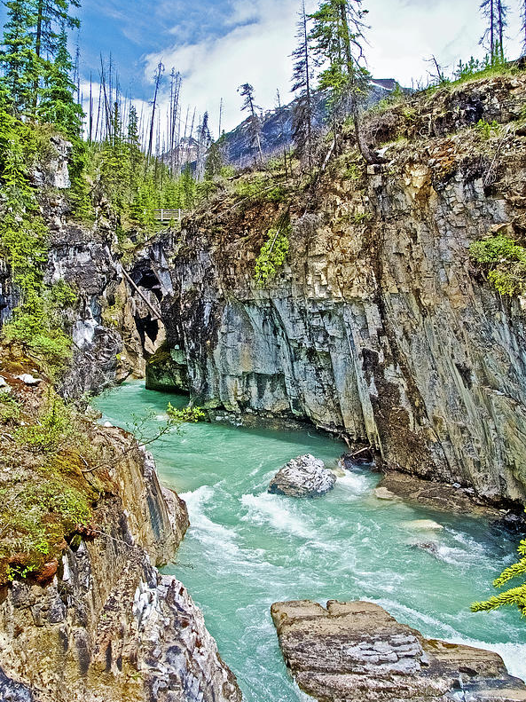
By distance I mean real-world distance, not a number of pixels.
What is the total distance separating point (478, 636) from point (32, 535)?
7211 mm

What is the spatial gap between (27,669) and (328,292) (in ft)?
42.8

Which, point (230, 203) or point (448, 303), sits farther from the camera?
point (230, 203)

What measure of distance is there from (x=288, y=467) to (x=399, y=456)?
3526mm

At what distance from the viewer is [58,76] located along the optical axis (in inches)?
775

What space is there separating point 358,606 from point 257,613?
181cm

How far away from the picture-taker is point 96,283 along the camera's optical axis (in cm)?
2080

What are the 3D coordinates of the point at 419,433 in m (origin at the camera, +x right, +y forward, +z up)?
(4.67, 12.86, -2.47)

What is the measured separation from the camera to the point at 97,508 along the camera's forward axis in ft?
18.7

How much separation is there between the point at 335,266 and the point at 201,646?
1182cm

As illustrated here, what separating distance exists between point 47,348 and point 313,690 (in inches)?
429

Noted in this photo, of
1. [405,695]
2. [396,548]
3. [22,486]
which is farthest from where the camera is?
[396,548]

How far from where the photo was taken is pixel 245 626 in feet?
24.3

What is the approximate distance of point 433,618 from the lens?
758 centimetres

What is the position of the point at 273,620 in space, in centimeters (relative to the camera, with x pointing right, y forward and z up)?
(18, 746, -472)

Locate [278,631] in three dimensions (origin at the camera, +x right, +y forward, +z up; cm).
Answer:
(25, 713, -469)

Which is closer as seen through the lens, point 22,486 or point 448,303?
point 22,486

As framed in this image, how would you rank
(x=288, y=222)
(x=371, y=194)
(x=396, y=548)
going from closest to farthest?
1. (x=396, y=548)
2. (x=371, y=194)
3. (x=288, y=222)

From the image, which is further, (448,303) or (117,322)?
(117,322)

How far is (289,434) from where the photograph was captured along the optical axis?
1819 centimetres

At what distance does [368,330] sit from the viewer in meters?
14.0

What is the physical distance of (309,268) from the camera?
15.5 m

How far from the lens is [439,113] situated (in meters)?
13.5
